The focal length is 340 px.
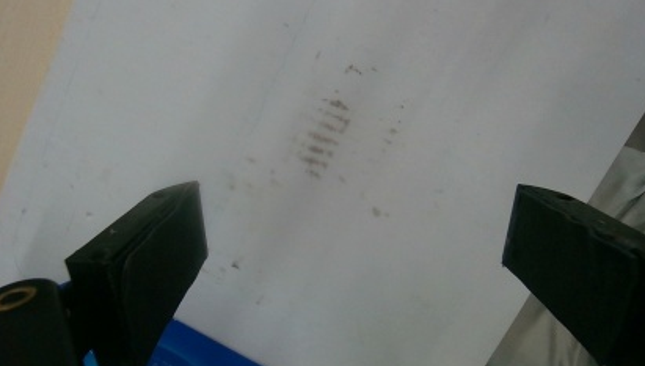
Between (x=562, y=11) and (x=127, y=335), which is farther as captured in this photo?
(x=562, y=11)

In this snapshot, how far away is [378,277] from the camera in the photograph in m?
0.320

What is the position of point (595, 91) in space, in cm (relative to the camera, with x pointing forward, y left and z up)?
(29.3, -23.5, 7.8)

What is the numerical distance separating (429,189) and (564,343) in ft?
1.035

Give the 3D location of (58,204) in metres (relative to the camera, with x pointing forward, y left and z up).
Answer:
(0.333, 0.261, -0.022)

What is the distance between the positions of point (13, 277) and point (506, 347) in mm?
576

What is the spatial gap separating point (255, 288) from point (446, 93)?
252 mm

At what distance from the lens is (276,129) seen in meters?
0.312

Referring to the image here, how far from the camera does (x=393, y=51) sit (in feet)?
0.982

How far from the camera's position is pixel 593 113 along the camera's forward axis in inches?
11.60

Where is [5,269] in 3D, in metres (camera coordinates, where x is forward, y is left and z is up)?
(0.343, 0.324, -0.088)

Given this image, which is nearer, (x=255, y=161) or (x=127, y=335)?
(x=127, y=335)

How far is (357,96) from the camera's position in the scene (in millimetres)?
305

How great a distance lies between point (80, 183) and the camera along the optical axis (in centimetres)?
32.9

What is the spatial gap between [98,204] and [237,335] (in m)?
0.188

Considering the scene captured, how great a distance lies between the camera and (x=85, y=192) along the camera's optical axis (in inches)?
12.98

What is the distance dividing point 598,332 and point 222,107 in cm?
30.3

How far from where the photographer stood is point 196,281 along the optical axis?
33.1cm

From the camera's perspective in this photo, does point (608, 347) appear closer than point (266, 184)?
Yes

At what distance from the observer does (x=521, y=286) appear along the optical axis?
313 millimetres

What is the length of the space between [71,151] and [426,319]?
1.238ft
